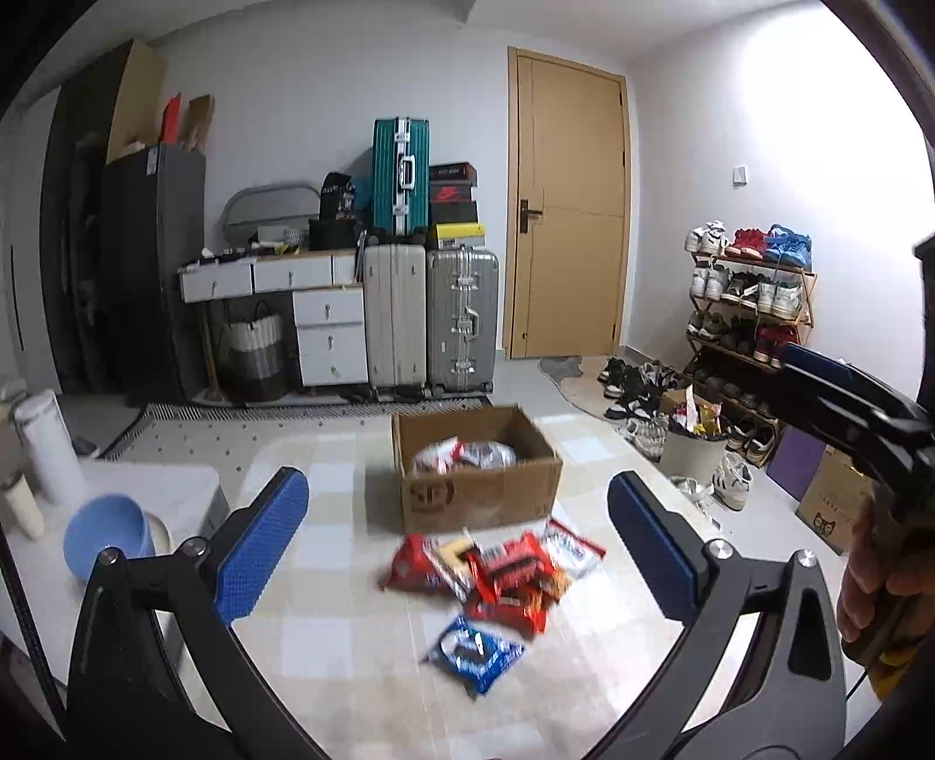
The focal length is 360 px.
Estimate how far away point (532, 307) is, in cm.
289.3
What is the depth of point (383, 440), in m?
0.794
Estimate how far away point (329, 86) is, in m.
1.861
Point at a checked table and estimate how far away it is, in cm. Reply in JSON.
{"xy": [328, 619], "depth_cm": 35.1}
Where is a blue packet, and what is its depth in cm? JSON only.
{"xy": [474, 648], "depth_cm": 32.1}
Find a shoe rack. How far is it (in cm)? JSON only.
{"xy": [748, 305], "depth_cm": 149.6}
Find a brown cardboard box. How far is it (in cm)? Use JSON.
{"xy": [476, 497], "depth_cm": 51.6}
